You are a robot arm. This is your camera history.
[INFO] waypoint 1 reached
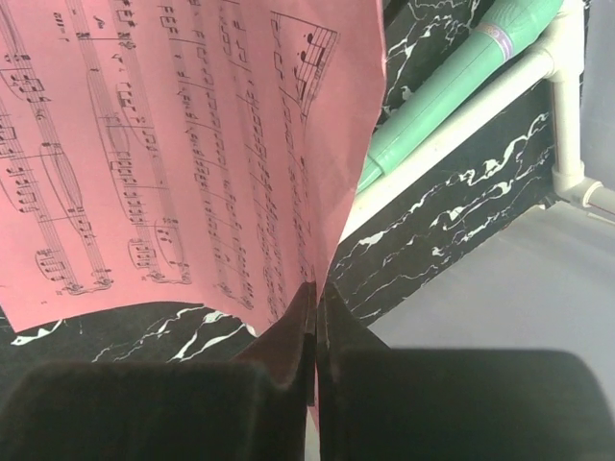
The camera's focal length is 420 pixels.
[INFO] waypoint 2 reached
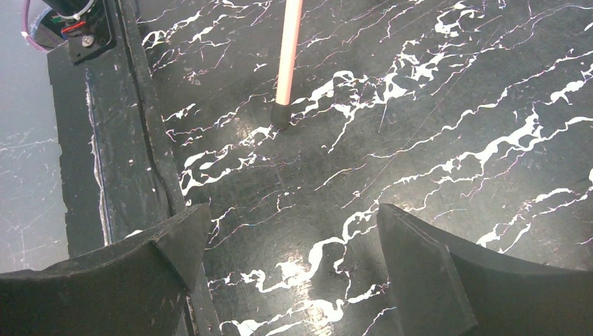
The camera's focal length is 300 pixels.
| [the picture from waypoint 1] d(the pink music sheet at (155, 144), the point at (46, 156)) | 6.0 cm |
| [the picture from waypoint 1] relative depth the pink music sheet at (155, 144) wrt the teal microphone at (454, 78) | -7.3 cm |
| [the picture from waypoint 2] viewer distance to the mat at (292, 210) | 28.6 cm |
